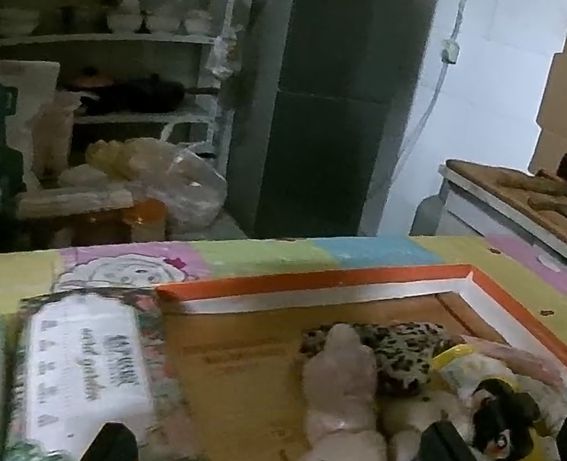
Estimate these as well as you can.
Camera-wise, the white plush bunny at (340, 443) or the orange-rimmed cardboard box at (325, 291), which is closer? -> white plush bunny
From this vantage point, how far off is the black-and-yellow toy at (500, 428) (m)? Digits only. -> 0.218
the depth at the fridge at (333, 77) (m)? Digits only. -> 1.928
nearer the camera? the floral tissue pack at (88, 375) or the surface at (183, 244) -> floral tissue pack at (88, 375)
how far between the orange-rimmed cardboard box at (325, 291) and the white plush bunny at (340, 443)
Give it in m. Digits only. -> 0.180
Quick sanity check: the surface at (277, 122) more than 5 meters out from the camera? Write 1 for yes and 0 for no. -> 0
